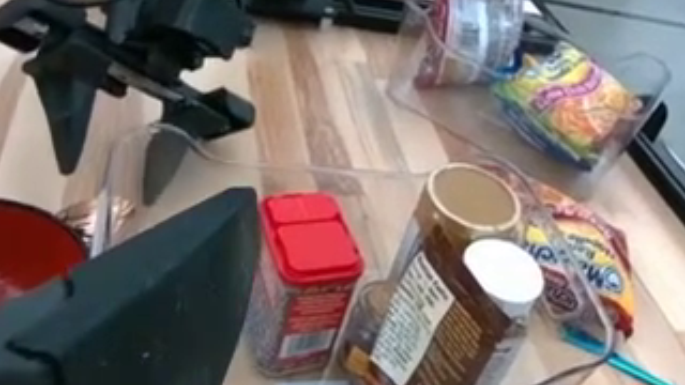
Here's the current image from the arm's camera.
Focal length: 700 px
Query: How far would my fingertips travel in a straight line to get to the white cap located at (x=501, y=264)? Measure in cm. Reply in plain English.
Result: From the fingertips, the distance to the white cap located at (x=501, y=264) comes to 27.6 centimetres.
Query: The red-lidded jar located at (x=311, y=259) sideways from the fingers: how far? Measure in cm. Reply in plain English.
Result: Compared with the fingertips, the red-lidded jar located at (x=311, y=259) sits off to the side by 7.3 centimetres left.
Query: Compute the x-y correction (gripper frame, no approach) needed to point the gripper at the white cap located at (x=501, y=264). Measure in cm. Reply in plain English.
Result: The sideways and vertical offset from the gripper's axis to the white cap located at (x=501, y=264) is 2.9 centimetres right and 15.7 centimetres down.
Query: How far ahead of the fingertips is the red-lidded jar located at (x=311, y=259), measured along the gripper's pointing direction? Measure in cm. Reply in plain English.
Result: Projected onto the approach axis, the distance from the fingertips to the red-lidded jar located at (x=311, y=259) comes to 22.0 centimetres.
